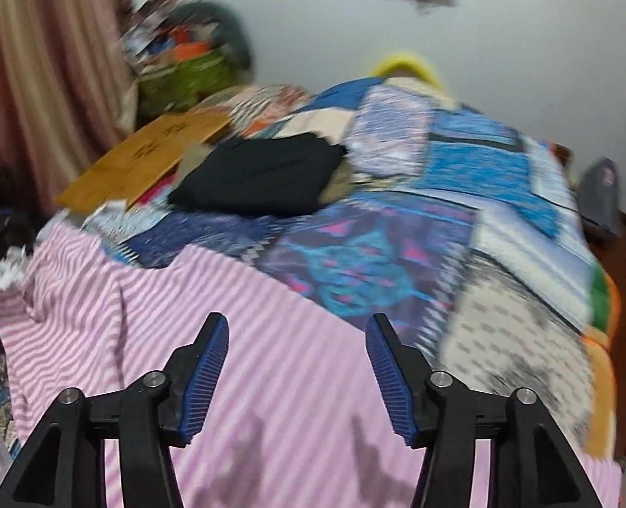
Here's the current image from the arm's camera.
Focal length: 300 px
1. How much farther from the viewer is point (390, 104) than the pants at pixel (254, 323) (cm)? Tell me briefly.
Estimated 38.7 cm.
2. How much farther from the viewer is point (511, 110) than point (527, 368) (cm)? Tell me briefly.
Estimated 92.0 cm.
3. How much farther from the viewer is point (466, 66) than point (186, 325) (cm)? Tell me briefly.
Estimated 86.6 cm.
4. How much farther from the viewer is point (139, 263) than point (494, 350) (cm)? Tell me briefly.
Estimated 7.9 cm.
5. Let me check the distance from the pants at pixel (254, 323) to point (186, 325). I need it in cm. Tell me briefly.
6.2 cm
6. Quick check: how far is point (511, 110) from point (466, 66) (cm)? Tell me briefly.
The distance is about 31.3 cm.
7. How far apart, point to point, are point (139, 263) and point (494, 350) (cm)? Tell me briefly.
Approximately 39.9 cm.
